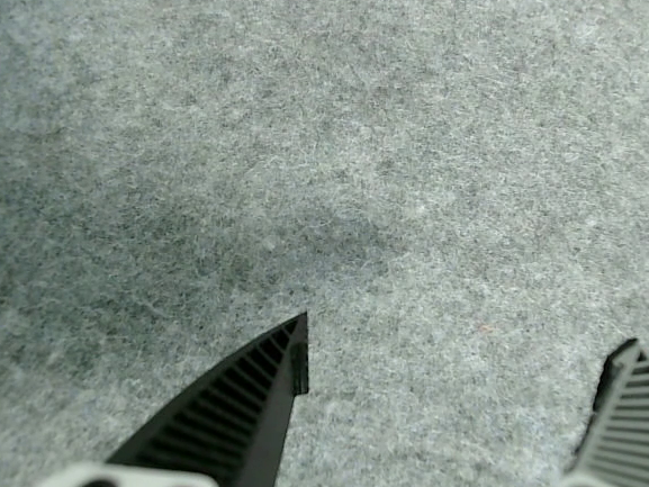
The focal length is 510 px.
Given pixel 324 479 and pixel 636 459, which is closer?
pixel 636 459

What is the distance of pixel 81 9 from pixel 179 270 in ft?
0.323

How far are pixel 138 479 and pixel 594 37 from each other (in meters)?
0.234

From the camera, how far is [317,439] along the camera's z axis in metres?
0.154

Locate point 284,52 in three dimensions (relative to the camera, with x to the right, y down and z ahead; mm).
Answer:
(-15, -70, 187)

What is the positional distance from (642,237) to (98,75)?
0.205m

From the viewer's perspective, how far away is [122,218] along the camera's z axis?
162 mm

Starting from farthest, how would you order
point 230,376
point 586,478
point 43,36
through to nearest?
point 43,36, point 230,376, point 586,478

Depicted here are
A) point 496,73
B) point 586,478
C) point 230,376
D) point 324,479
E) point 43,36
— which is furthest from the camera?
point 496,73

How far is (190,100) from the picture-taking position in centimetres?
17.6

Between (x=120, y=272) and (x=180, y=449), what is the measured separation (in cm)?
8.7

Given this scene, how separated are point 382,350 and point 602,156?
119 mm

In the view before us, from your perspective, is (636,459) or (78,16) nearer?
(636,459)

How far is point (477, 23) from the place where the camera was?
0.206 metres

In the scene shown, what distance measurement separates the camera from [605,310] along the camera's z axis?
18.2 centimetres

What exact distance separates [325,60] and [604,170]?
11.6 cm

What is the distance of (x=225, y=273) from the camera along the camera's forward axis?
16.3cm

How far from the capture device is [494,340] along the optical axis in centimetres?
17.2

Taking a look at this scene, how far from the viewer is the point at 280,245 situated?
0.552 ft

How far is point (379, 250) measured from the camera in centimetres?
17.4

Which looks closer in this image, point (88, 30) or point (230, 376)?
point (230, 376)

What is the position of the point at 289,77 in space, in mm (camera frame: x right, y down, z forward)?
(-13, -60, 185)

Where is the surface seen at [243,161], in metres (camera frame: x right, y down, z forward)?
(-0.027, -0.028, 0.174)
